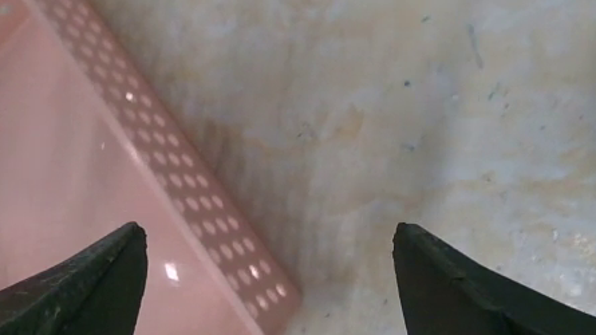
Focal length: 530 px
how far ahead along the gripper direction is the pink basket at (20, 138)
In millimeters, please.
~166 millimeters

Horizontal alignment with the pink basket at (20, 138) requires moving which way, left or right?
Left

